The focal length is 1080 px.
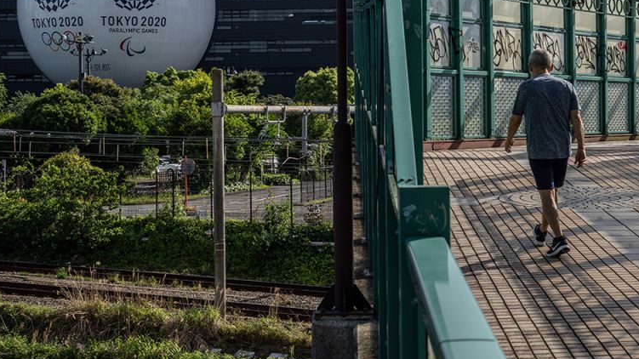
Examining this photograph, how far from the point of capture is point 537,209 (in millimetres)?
9724

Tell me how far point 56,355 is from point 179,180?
839 inches

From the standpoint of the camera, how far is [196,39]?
257 feet

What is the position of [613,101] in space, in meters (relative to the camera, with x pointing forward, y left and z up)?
(18.79, -5.13, 1.36)

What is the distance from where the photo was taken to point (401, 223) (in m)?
2.74

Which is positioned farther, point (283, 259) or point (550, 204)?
point (283, 259)

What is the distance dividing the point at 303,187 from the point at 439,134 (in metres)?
24.9

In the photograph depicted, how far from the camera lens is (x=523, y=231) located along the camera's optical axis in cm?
873

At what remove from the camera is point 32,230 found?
32353 millimetres

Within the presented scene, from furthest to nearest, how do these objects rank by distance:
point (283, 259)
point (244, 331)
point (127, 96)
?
point (127, 96) > point (283, 259) > point (244, 331)

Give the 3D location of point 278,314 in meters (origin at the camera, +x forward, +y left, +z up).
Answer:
(22.37, 0.83, -2.76)

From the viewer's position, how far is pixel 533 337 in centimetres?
567

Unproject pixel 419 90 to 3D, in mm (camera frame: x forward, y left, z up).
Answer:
(4379, -404, 361)

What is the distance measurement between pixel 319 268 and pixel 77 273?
6530 millimetres

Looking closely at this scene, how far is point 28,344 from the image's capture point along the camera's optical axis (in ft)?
70.3

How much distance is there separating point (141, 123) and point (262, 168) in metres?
9.26

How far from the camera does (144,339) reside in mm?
20369

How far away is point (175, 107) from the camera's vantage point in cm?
4906

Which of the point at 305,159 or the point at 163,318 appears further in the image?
the point at 305,159

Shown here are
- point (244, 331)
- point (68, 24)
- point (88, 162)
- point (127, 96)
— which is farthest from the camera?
point (68, 24)

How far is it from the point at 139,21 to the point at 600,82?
57.9m

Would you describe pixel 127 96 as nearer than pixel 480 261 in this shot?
No

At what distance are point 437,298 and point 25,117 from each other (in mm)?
45526
